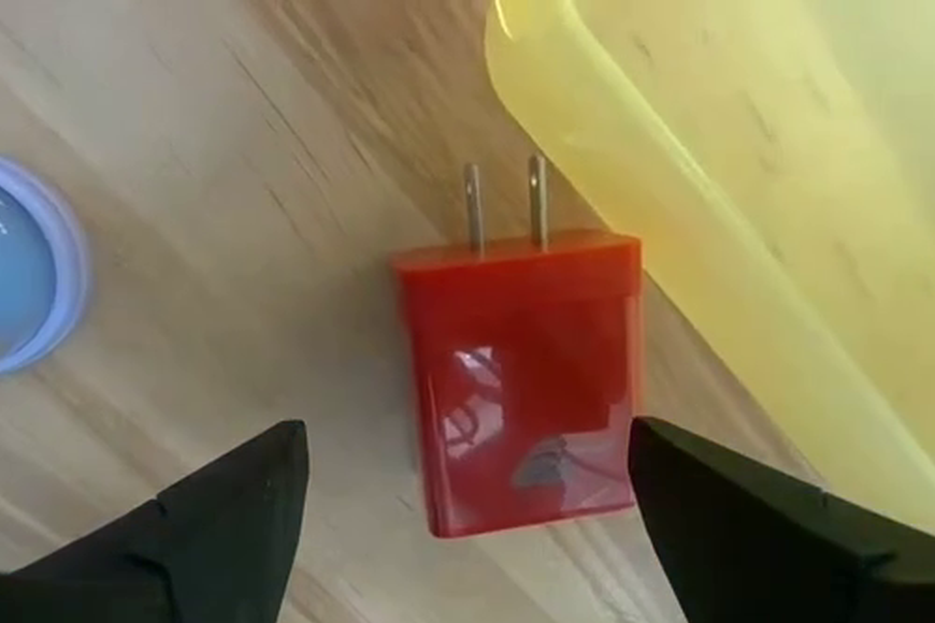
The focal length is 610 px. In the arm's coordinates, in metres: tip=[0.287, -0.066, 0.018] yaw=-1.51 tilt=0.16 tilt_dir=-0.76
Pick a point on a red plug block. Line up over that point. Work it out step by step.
Red plug block: at (524, 382)
Going straight down, the gripper lands at: (477, 433)
Offset right in the picture ≈ 0.009 m
Offset up in the picture ≈ 0.010 m
Picture right, in the arm's axes = (cos(yaw), sin(yaw)) = (cos(-1.51), sin(-1.51)) = (0.061, -0.998)
Picture up, in the arm's axes = (-sin(yaw), cos(yaw)) = (0.998, 0.061)
Move = offset right · picture right + offset up · picture up = 0.009 · (0.061, -0.998) + 0.010 · (0.998, 0.061) = (0.011, -0.008) m
Goal = tip + move = (0.287, -0.066) + (0.011, -0.008) = (0.298, -0.074) m
Distance to move = √(0.011² + (-0.008)²) = 0.014 m
Lined up before moving (within 0.02 m)? 0.014 < 0.02, so yes
